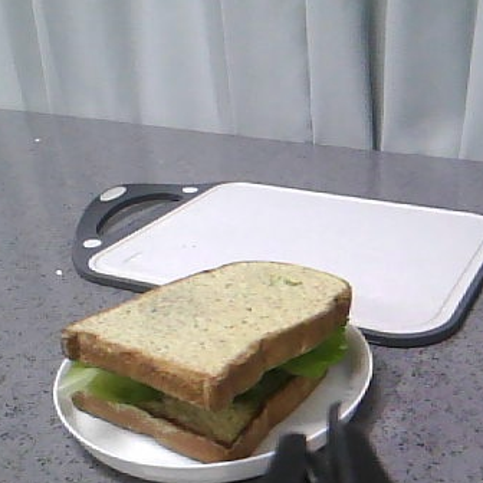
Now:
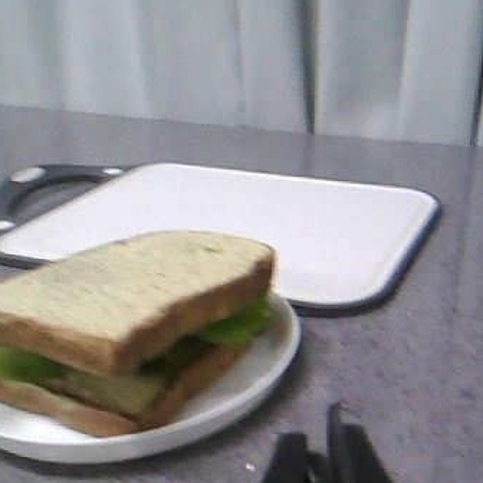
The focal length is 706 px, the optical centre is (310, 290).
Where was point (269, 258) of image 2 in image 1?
[346, 293]
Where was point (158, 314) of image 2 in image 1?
[248, 350]
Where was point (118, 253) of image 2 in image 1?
[206, 284]
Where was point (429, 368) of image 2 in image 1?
out of view
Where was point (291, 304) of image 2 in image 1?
[364, 334]
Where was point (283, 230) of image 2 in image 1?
[353, 255]
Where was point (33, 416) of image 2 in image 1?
[135, 435]
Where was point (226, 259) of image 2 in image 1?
[306, 294]
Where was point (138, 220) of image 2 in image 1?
[216, 242]
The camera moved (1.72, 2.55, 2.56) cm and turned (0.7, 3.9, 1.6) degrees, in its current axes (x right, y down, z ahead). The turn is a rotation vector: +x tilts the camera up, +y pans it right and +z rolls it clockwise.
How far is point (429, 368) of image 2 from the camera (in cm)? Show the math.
Same point in image 1: out of view, so can't triangulate
Depth by eye ≈ 39.3 cm
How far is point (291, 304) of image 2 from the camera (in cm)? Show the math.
Same point in image 1: (364, 334)
Lens distortion: small
Without the rotation = (364, 334) rotated by (-0.7, -3.9, -1.6) degrees = (317, 342)
Disparity in y = 342 - 304 = 38 px
Pixels from centre = 342 - 290 = 52 px
Depth = (focal length * move down - pixels from centre * move ahead) / disparity = (706 * 2.55 - 52 * 2.56) / 38 = (1800.3 - 133.12) / 38 = 1667.18 / 38 = 43.9 cm
